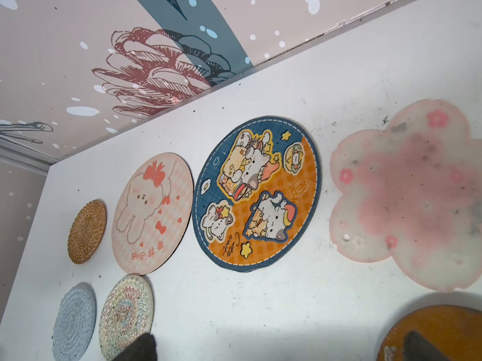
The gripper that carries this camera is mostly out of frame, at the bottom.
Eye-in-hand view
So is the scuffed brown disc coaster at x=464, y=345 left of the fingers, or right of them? right
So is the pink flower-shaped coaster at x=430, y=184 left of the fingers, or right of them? right
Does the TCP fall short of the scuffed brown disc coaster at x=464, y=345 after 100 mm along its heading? no
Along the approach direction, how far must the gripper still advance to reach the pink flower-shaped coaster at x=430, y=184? 5.3 in
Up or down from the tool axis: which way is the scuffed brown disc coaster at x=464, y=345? down
